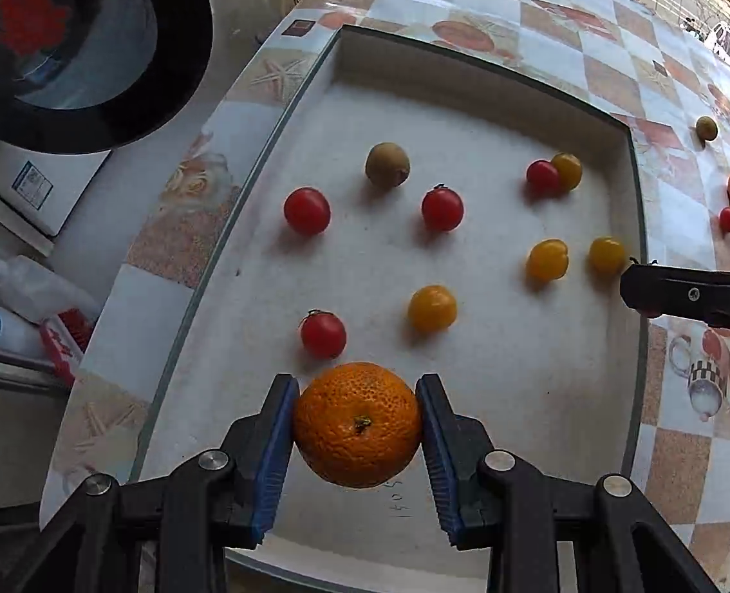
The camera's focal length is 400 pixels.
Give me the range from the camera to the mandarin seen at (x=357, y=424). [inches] 3.8
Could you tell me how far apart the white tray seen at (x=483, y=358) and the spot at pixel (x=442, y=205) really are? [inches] 3.1
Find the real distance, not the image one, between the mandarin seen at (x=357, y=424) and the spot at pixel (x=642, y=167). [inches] 11.7
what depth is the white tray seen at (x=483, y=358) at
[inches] 7.3
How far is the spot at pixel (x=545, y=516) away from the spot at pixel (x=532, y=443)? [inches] 5.2
